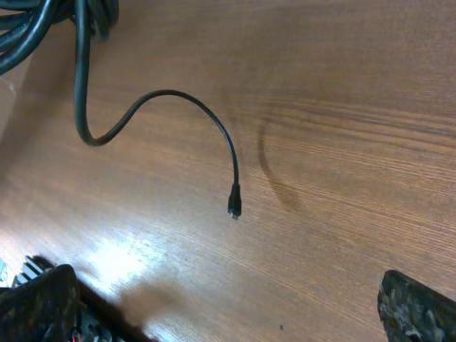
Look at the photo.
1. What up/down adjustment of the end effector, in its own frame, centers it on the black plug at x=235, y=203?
down: 12.5 centimeters
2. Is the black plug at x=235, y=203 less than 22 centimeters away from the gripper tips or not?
no
